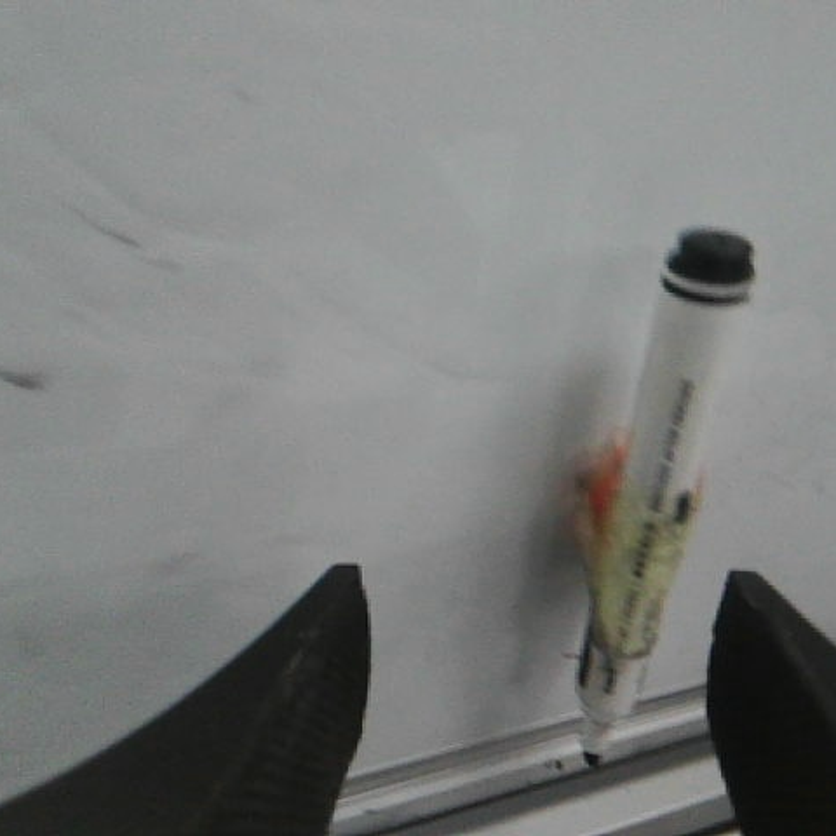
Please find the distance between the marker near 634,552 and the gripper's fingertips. 56 mm
